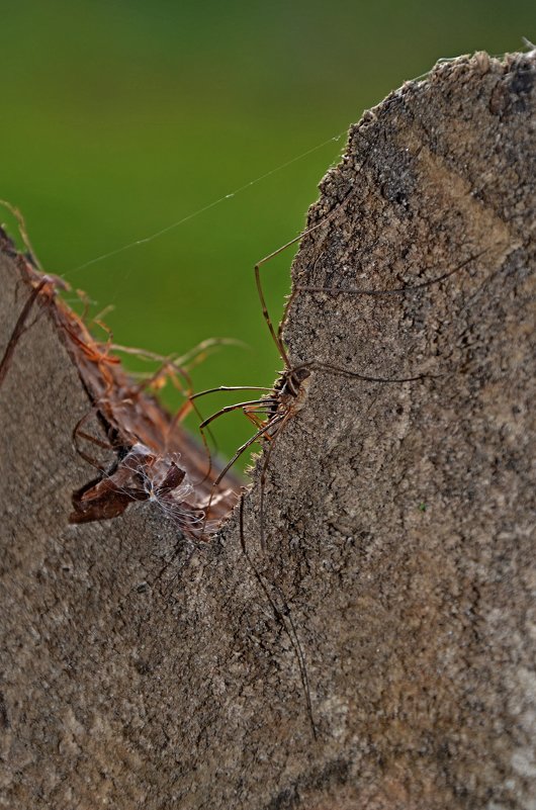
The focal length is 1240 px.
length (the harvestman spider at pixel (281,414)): 5.2 centimetres.
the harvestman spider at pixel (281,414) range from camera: 12.1 centimetres.
